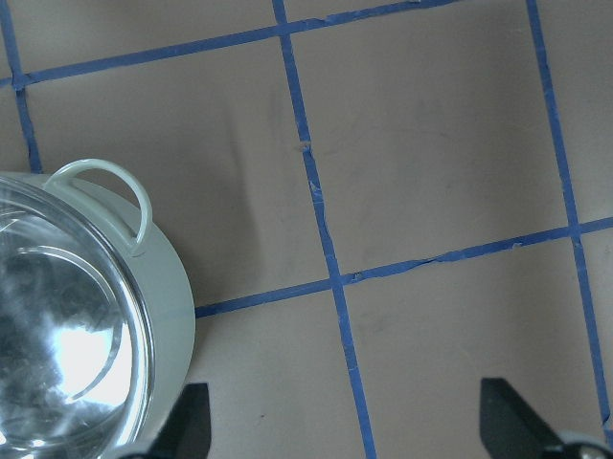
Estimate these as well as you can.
In this picture, how far from the camera is pixel (215, 308)? Answer in a sentence.
From the viewpoint of this photo, pixel (215, 308) is 405mm away.
Depth-wise, pixel (24, 263) or pixel (589, 398): which comes first? Answer in a sentence.
Looking at pixel (24, 263) and pixel (589, 398), the camera sits closer to pixel (24, 263).
How far is pixel (236, 14) from me, looking through this camera? Answer in a sentence.
Seen from the camera, pixel (236, 14) lies at a depth of 400mm.
If I'm looking through this camera, how far away is pixel (389, 274)? Answer in a sentence.
The range from the camera to pixel (389, 274) is 414mm.
